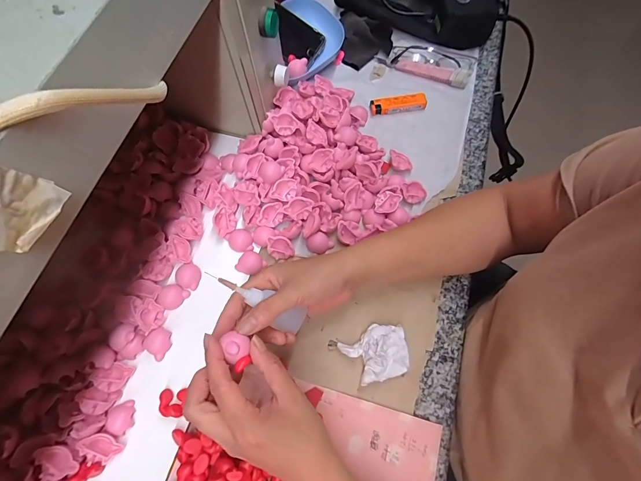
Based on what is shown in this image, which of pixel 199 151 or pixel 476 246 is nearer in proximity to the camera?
pixel 476 246

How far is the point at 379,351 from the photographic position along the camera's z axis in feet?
1.180

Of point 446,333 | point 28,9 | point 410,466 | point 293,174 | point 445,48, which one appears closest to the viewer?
point 28,9

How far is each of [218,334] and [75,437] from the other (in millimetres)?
173

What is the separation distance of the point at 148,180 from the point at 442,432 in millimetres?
444

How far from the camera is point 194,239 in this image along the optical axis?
1.328 ft

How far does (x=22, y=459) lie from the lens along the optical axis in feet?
1.000

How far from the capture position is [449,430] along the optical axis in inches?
13.61

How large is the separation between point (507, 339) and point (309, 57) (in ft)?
1.563

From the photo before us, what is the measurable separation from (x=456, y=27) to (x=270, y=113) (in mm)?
310

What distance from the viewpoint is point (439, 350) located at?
0.375 m

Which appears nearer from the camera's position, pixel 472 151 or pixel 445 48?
pixel 472 151

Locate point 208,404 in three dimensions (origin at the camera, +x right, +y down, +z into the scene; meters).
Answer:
(-0.090, 0.132, 0.269)

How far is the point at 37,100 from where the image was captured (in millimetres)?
158

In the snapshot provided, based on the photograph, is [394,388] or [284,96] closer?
[394,388]

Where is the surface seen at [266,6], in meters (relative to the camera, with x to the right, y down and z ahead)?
(-0.058, -0.255, 0.365)

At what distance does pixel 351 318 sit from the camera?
392mm

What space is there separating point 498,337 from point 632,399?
0.371 ft

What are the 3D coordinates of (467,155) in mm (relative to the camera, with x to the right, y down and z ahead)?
(206, -120, 469)

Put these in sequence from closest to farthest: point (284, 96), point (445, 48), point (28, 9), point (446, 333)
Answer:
point (28, 9) → point (446, 333) → point (284, 96) → point (445, 48)

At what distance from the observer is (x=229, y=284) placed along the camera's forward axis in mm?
314

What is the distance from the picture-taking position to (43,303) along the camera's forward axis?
37.4cm

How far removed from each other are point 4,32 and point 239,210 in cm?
26.7
